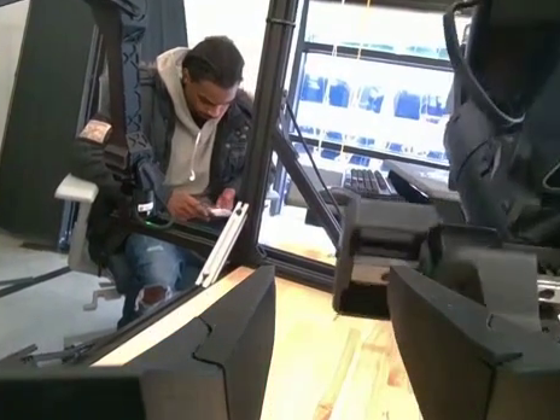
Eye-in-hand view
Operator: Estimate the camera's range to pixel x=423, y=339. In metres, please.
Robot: 0.08
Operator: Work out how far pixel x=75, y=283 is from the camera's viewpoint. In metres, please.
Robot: 2.12
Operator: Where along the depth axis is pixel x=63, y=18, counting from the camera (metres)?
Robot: 2.23
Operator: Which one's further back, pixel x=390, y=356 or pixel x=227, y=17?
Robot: pixel x=227, y=17
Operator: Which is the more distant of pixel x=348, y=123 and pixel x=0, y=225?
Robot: pixel x=348, y=123
